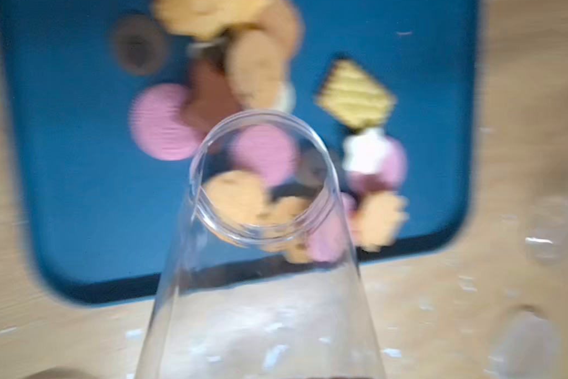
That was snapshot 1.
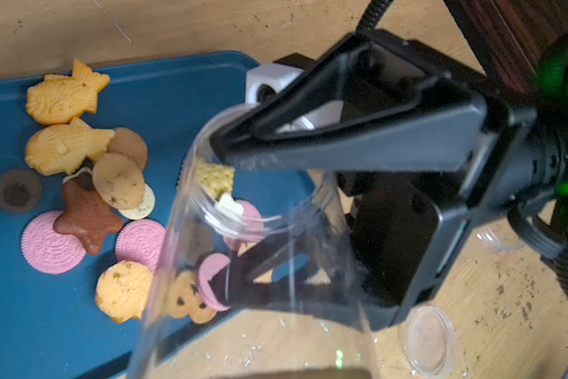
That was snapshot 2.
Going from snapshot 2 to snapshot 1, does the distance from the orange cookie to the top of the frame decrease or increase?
decrease

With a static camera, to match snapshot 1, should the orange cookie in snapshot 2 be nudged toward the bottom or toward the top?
toward the top

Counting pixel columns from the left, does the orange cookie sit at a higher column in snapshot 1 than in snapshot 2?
yes

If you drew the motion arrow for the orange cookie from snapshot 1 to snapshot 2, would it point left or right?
left

